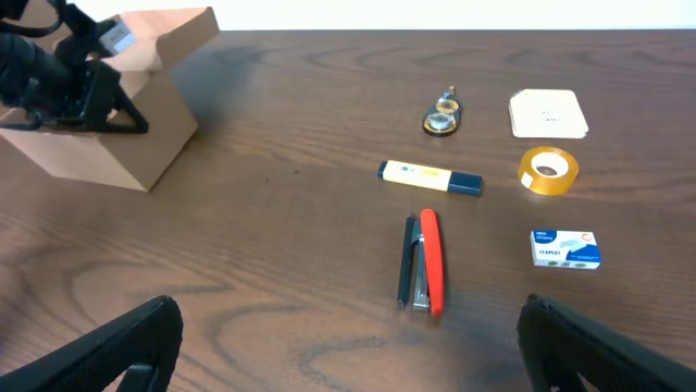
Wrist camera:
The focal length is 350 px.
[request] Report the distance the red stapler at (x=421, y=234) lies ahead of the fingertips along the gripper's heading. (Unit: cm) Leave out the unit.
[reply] 22.8
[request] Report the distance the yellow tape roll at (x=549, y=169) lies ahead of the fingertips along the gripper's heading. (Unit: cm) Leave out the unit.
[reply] 28.1
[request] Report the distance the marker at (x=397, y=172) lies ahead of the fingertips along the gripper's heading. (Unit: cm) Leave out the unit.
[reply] 31.1
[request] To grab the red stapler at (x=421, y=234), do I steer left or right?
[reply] right
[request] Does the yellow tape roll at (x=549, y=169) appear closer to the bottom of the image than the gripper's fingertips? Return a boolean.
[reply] False
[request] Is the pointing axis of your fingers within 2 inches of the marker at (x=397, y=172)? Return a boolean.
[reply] False
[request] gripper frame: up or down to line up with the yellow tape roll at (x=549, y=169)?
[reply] down
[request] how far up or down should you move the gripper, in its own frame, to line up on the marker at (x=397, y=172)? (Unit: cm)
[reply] down: 7.6
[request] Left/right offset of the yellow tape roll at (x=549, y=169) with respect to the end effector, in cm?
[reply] right: 21.6
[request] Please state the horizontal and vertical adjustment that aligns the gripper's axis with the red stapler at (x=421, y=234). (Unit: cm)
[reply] right: 7.4, down: 10.9
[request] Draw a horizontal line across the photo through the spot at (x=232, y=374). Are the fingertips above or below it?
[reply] Above
